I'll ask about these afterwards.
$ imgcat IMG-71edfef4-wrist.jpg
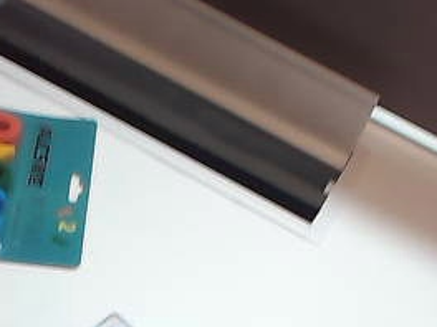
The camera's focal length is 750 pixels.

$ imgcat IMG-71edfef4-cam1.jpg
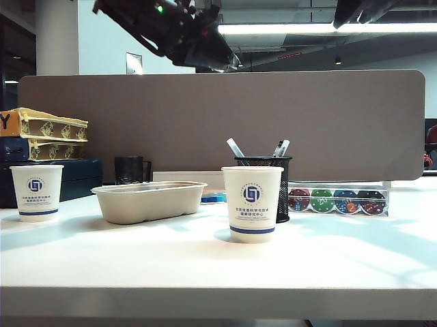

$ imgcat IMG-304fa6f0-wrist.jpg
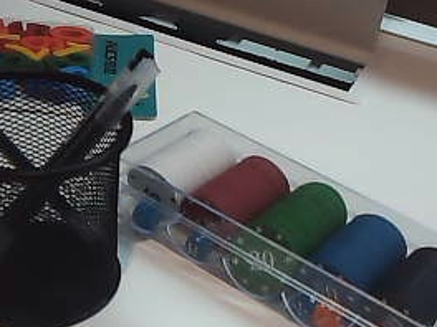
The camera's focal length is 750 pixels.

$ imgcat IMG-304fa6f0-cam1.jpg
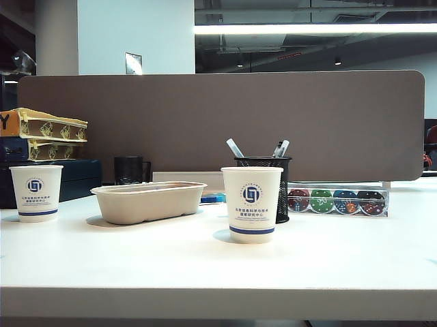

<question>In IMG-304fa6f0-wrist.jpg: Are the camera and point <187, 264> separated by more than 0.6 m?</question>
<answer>nope</answer>
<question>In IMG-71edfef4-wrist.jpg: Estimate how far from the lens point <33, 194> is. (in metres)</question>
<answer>0.497 m</answer>
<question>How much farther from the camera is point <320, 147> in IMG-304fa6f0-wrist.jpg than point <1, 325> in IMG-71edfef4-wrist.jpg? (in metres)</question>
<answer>0.113 m</answer>
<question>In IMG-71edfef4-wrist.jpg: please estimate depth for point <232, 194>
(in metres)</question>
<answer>0.537 m</answer>
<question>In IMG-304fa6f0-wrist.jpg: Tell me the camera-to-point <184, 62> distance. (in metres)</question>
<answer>0.628 m</answer>
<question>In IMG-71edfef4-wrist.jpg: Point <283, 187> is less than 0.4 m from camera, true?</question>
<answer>nope</answer>
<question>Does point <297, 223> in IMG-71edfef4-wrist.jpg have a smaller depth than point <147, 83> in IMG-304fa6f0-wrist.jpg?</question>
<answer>nope</answer>
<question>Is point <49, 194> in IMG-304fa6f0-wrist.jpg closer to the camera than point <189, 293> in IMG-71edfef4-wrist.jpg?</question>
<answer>yep</answer>
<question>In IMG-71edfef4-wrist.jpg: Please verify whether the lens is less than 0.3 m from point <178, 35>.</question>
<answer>nope</answer>
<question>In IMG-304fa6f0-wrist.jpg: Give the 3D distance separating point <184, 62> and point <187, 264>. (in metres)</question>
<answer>0.247 m</answer>
